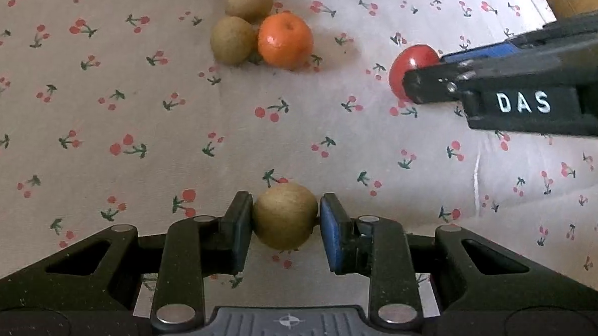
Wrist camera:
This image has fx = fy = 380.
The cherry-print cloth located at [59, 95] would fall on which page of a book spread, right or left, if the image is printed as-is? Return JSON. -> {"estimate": "left"}
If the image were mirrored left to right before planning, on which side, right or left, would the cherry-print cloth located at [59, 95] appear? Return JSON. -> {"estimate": "right"}
